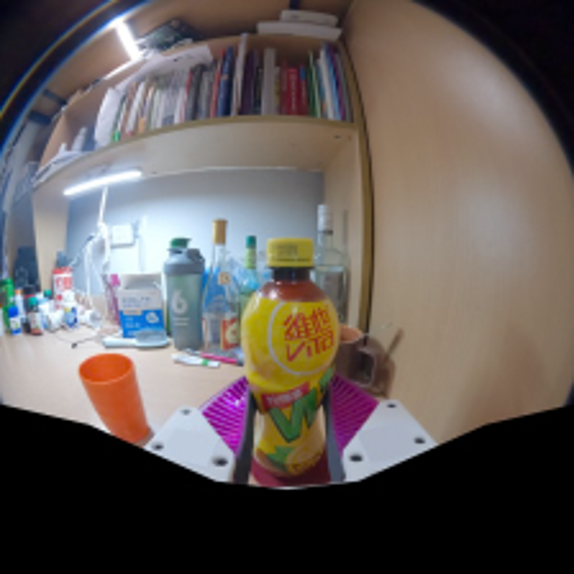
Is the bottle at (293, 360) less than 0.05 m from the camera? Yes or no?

No

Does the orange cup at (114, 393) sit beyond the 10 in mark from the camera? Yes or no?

No

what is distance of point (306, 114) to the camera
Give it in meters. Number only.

0.373

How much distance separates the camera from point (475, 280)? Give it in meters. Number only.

0.153

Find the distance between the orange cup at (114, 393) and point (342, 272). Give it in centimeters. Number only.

42.0

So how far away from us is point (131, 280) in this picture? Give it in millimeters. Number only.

474

